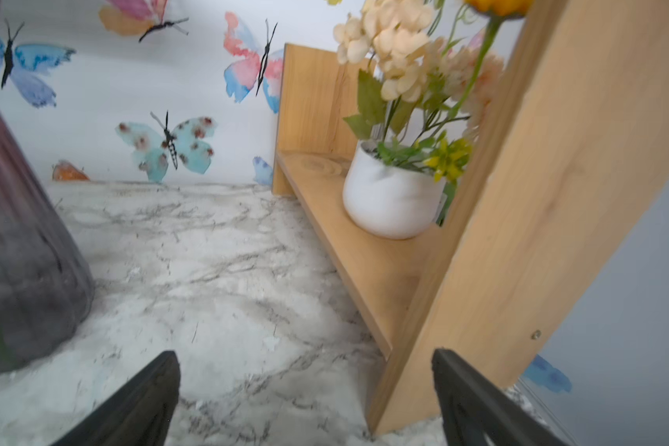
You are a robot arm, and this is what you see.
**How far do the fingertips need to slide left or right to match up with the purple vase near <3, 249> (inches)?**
left 7.0

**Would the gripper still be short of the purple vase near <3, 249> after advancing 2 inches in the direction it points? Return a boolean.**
true

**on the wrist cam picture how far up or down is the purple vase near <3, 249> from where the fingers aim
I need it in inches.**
up 0.1

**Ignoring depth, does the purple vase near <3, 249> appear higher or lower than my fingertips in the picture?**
higher

